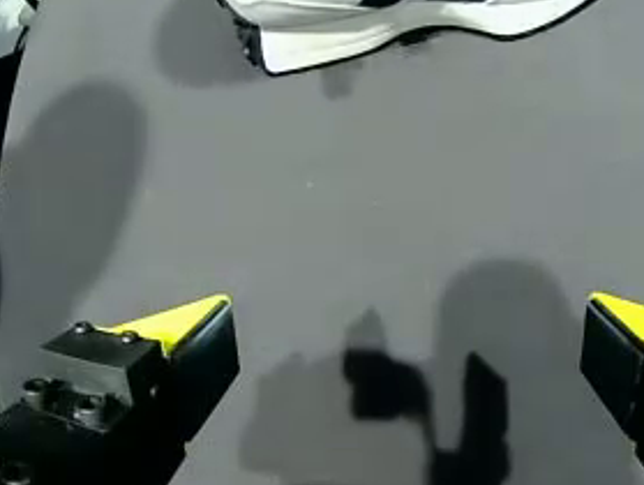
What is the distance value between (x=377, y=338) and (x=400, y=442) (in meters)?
0.058

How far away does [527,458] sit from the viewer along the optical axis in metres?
0.225

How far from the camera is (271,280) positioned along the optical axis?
0.274 meters

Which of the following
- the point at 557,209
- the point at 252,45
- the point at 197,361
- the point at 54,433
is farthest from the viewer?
the point at 252,45

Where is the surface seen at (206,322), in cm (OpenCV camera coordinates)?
(-2.5, 1.8, 10.2)

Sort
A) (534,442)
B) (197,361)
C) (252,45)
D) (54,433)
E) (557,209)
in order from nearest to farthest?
(54,433)
(197,361)
(534,442)
(557,209)
(252,45)

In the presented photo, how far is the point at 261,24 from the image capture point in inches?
10.80

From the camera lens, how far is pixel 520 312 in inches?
9.58

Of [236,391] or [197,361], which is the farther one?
[236,391]

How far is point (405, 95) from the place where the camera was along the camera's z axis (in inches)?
11.15

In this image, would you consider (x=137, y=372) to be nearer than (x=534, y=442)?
Yes

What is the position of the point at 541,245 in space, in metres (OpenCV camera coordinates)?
(0.118, 0.005, 0.248)

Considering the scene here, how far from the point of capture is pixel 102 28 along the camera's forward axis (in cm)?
34.7

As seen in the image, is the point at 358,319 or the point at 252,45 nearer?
the point at 358,319

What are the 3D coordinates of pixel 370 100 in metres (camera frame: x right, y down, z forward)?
(0.029, -0.086, 0.287)

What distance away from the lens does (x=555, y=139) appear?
259 mm

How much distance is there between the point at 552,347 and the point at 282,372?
14.3cm

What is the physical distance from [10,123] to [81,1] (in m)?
0.125

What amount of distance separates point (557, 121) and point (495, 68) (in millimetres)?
52

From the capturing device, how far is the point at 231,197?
290mm

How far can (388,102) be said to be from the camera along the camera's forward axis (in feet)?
0.933

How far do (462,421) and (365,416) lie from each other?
50 millimetres
